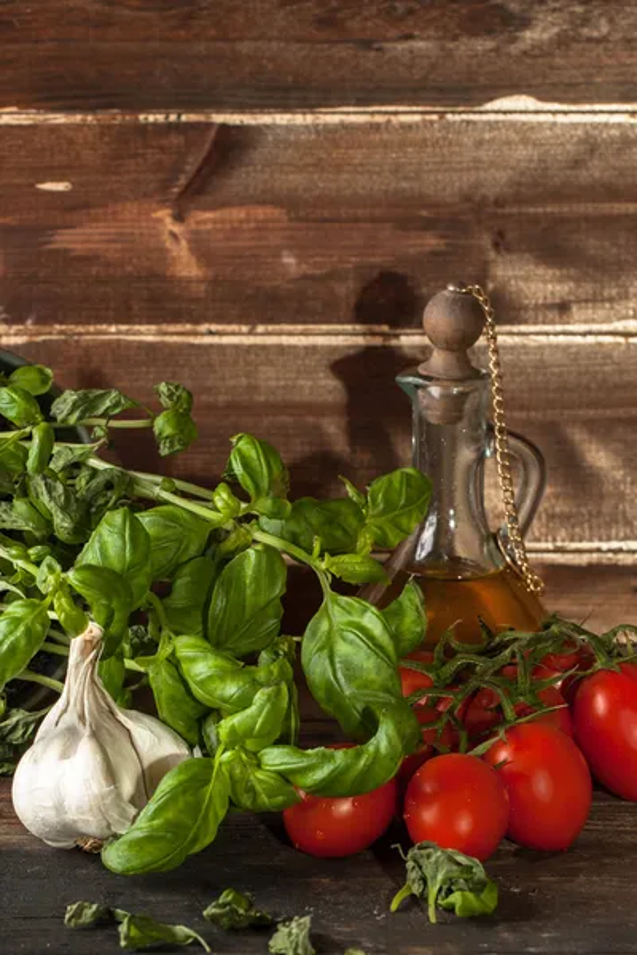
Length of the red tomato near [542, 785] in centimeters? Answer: About 4.1 centimetres
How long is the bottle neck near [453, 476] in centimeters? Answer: About 7.2 centimetres
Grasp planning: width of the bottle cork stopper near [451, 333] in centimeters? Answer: About 2.1 centimetres
